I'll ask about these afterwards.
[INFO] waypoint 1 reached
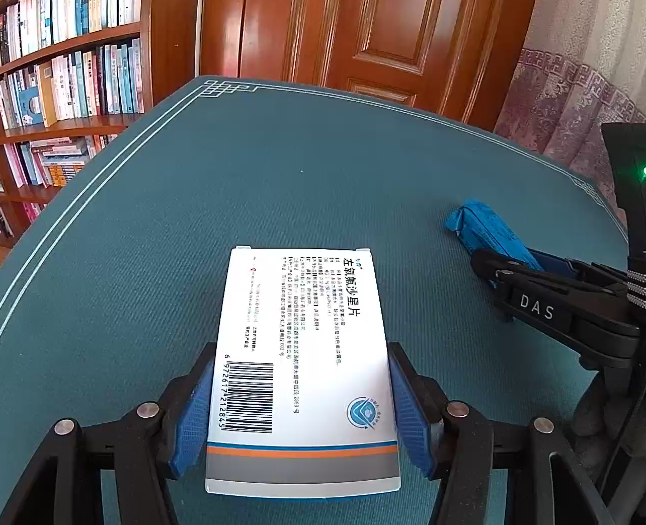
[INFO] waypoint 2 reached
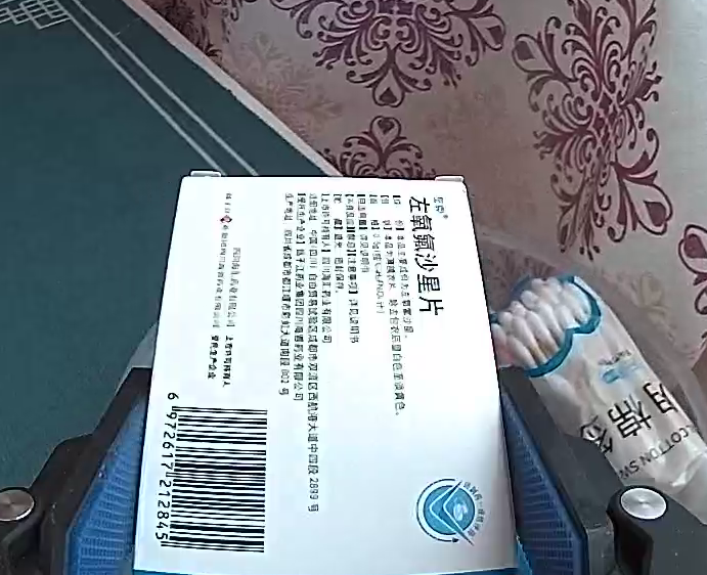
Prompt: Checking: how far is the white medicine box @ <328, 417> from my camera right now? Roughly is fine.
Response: Roughly 0.11m.

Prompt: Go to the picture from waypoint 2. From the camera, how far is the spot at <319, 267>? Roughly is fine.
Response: Roughly 0.12m.

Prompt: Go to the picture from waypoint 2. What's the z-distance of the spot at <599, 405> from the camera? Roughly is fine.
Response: Roughly 0.19m.

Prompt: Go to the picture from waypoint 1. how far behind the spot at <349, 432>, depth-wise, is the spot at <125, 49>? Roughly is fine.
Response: Roughly 0.41m.

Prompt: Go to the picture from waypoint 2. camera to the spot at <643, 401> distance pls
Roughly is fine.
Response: Roughly 0.18m.

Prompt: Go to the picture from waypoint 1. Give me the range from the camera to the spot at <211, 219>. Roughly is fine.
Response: Roughly 0.20m.

